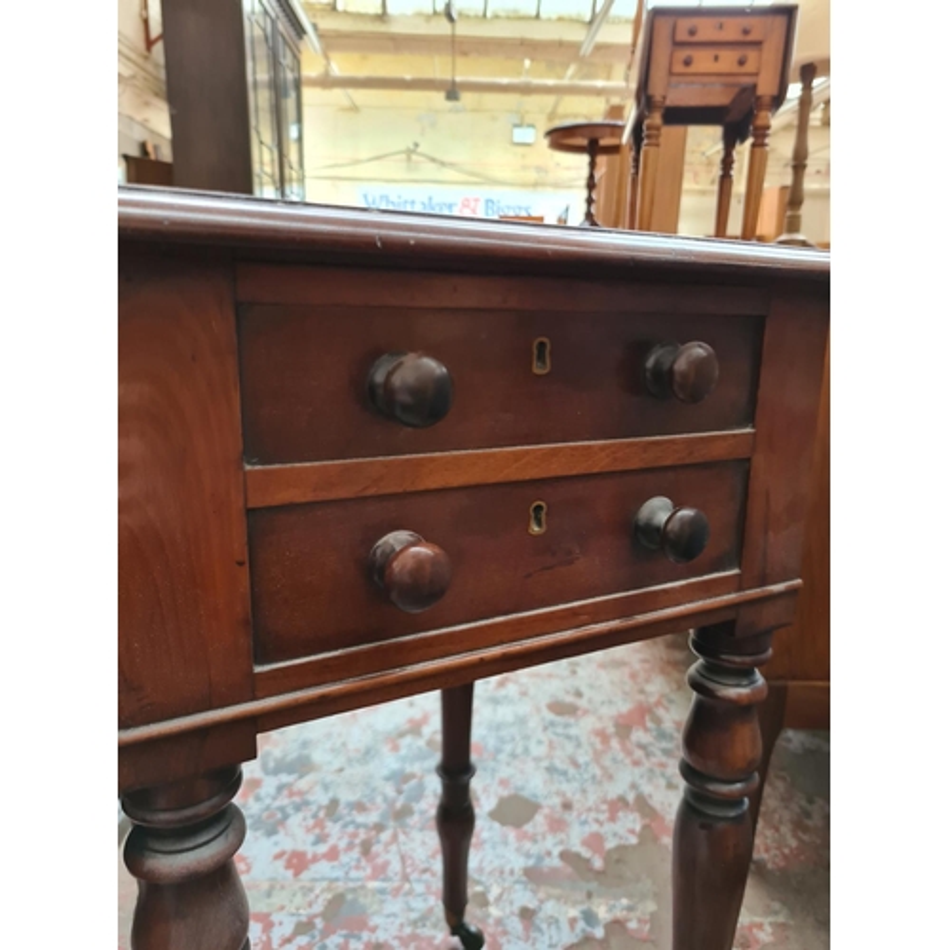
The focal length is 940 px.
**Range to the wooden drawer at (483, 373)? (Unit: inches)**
Its depth is about 23.2 inches.

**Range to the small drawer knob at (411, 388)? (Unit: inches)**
Its depth is about 21.6 inches.

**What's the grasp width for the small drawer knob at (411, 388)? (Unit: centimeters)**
Roughly 4.2 centimeters.

